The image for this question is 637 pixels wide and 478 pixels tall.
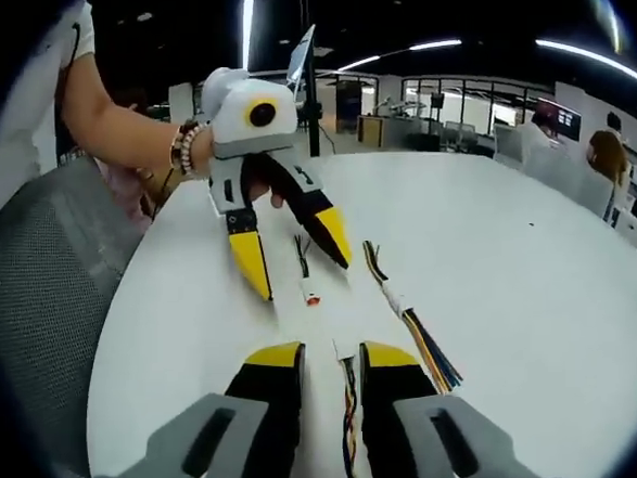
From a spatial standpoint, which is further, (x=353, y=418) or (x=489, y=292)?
(x=489, y=292)

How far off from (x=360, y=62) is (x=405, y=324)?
6.277 metres

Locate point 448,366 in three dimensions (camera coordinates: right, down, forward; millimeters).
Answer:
(81, 80, 110)

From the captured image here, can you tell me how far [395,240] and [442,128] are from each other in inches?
198.77

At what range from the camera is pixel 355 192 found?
1.195ft

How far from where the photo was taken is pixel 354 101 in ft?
16.130

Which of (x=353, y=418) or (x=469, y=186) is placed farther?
(x=469, y=186)

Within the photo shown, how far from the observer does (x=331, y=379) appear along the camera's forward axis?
11.6 cm

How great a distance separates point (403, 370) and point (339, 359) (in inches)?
2.33

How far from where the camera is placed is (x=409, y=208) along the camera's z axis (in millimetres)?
307

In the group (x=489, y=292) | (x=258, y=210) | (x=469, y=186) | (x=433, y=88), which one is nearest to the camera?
(x=489, y=292)

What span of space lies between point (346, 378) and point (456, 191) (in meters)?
0.400

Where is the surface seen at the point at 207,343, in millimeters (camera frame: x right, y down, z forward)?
(-79, 73, 137)

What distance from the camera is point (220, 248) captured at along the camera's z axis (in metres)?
0.238

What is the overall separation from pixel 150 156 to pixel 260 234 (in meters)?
0.179

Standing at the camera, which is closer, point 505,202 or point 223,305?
point 223,305

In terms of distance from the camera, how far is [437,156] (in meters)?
0.663

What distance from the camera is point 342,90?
15.799 ft

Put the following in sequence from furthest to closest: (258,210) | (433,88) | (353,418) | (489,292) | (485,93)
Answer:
(433,88) → (485,93) → (258,210) → (489,292) → (353,418)

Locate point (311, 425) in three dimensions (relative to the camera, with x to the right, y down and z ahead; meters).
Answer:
(-0.004, 0.099, 0.091)

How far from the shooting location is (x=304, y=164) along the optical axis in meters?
0.203

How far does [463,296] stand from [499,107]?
578.0cm

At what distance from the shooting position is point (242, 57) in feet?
11.902
